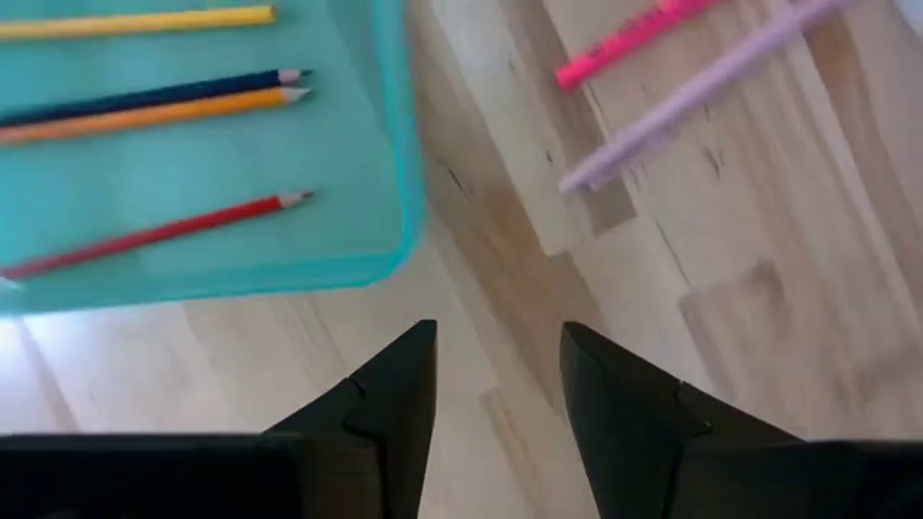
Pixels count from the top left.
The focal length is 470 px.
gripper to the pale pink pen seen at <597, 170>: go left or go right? right
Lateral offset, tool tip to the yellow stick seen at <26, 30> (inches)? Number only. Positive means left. 9.0
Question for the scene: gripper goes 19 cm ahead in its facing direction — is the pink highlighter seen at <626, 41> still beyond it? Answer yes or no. No.
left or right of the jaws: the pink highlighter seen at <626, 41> right
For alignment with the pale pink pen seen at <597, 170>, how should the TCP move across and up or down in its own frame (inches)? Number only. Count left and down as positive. -1.9, -0.9
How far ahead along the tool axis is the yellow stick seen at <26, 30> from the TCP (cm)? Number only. 15.7
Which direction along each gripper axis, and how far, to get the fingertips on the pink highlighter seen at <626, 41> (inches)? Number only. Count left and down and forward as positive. -2.3, -3.0, 4.7
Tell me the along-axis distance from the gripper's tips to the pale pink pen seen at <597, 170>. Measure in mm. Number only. 111
